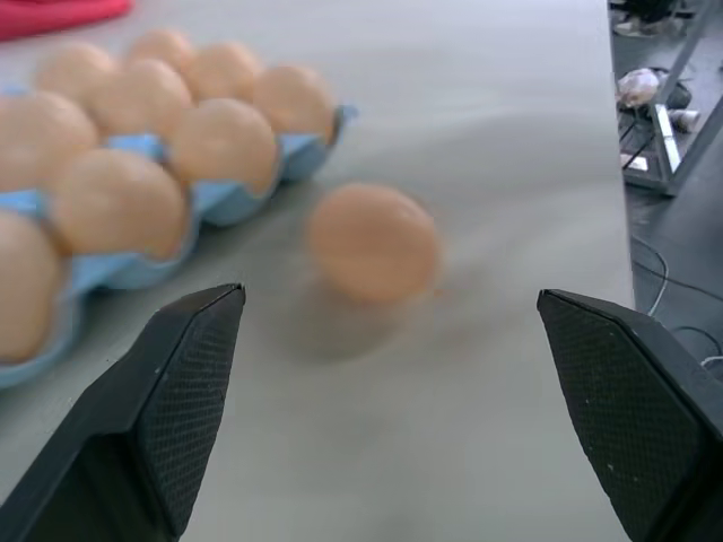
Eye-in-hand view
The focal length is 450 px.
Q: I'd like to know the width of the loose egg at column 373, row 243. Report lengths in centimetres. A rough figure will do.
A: 4cm
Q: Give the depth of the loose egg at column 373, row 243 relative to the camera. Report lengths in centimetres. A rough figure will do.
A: 14cm
